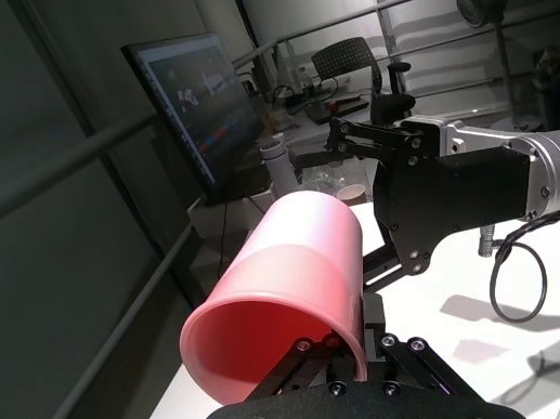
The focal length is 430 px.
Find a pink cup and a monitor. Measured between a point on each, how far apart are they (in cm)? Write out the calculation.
Pink cup: at (290, 287), depth ≈ 13.7 cm
Monitor: at (187, 76), depth ≈ 108.5 cm
Gap across the image ≈ 48.0 cm
Depth gap = 108.5 - 13.7 = 94.8 cm
Distance = √(gap across the image² + depth gap²) = √(48.0² + 94.8²) = 106.3 cm
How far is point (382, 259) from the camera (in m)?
0.269
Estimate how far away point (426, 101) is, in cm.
335.8
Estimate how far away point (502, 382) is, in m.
0.370
